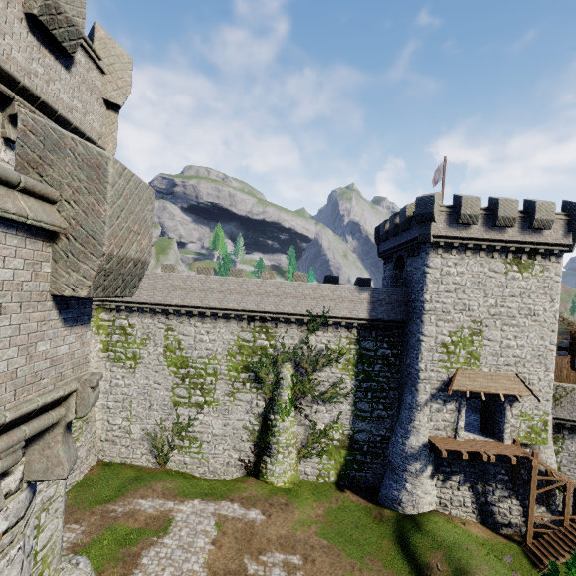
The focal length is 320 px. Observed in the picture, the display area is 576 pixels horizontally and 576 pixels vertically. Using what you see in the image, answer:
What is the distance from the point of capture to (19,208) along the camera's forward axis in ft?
10.4

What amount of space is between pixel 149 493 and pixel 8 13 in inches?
1003

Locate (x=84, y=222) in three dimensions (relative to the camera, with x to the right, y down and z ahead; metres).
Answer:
(-2.52, -0.80, 3.86)

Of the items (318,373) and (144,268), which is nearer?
(144,268)

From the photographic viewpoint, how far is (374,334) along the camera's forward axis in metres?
26.2

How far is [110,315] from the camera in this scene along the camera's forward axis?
25792 mm

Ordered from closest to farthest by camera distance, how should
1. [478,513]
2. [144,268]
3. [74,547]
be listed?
[144,268] → [74,547] → [478,513]

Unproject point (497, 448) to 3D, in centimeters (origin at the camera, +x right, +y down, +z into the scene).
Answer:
(1433, 1102, 2206)

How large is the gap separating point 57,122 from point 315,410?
24234 mm

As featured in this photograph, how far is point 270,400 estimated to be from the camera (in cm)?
2581

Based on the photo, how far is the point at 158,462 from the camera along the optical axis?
25.4 metres

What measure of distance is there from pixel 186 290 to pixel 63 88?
706 inches

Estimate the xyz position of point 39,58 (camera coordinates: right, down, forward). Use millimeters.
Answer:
(-6099, -5606, 7720)

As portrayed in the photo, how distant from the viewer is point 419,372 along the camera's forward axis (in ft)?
76.3

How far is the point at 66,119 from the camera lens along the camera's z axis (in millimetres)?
8707

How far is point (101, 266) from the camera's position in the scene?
3928 millimetres

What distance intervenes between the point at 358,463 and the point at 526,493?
11565 millimetres

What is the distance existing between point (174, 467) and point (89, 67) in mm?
27052

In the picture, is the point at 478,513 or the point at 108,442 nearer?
the point at 478,513

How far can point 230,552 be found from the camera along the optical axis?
18113 mm

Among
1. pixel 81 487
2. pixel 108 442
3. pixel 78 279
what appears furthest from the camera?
pixel 108 442

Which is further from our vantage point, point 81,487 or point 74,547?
point 81,487

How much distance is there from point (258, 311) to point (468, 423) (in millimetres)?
19379
